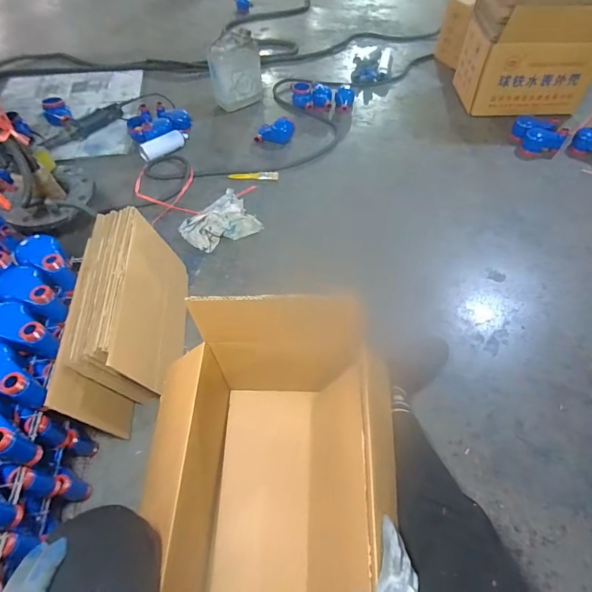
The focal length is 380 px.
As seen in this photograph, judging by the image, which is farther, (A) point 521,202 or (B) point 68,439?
(A) point 521,202

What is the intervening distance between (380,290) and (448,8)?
1490mm

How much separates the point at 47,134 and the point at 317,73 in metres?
1.11

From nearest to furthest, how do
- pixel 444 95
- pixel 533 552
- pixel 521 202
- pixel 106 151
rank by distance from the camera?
pixel 533 552, pixel 521 202, pixel 106 151, pixel 444 95

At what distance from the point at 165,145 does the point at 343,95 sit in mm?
725

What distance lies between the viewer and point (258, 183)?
1.30m

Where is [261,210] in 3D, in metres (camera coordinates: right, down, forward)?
(-0.107, -0.275, 1.205)

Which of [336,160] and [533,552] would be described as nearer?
[533,552]

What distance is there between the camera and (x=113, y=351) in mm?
730

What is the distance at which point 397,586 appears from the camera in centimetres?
47.4

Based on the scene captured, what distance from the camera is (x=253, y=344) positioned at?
915mm

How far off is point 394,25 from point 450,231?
58.80 inches

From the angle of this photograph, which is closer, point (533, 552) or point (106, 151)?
point (533, 552)

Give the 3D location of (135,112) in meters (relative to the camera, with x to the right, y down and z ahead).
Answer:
(-0.601, -0.694, 1.424)

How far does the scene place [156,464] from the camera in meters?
0.64

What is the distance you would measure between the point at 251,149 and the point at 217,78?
310 mm

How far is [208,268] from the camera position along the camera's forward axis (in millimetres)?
1090

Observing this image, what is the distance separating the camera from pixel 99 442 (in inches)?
33.48

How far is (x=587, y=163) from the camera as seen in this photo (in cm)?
136.9

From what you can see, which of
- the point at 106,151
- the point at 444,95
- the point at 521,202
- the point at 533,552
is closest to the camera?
the point at 533,552

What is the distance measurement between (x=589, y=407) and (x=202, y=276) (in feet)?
3.30

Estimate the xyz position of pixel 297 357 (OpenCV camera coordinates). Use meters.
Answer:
(0.005, 0.147, 0.947)

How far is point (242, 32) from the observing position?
4.572ft
